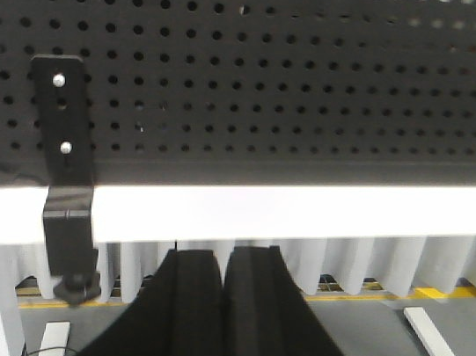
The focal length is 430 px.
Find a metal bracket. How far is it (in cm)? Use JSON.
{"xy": [57, 74], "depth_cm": 26.6}
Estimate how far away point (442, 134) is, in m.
0.333
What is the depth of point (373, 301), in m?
1.389
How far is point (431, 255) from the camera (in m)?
1.405
